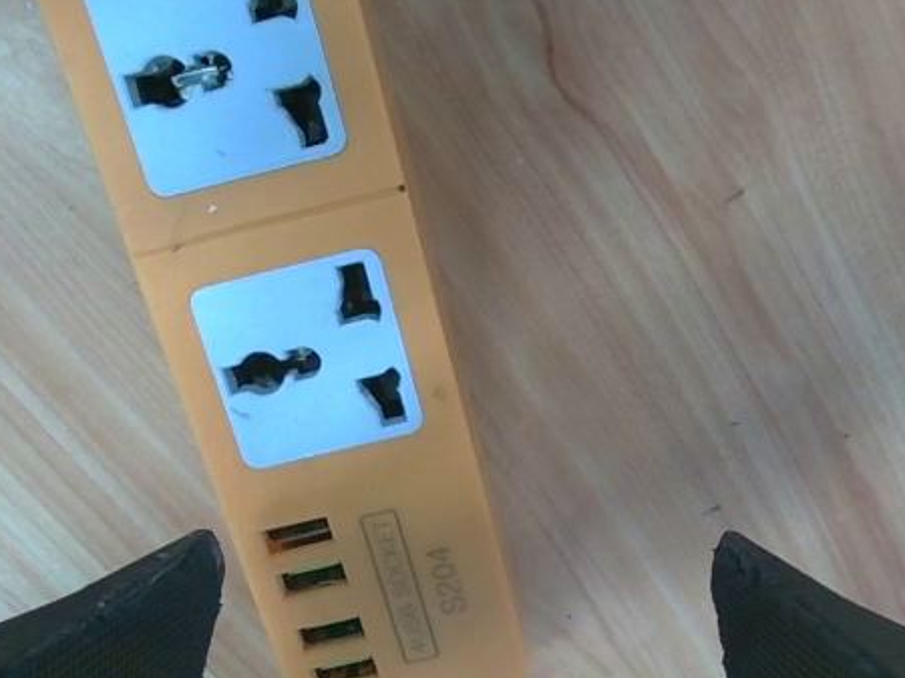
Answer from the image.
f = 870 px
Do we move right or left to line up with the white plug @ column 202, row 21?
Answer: left
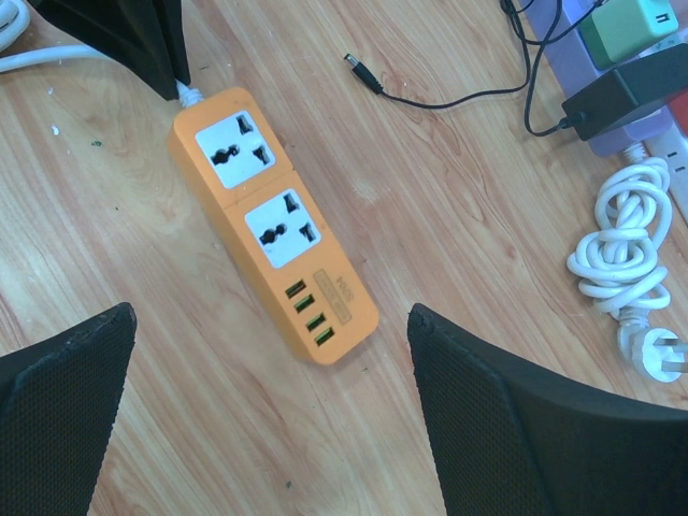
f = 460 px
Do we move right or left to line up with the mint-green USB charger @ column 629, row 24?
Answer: right
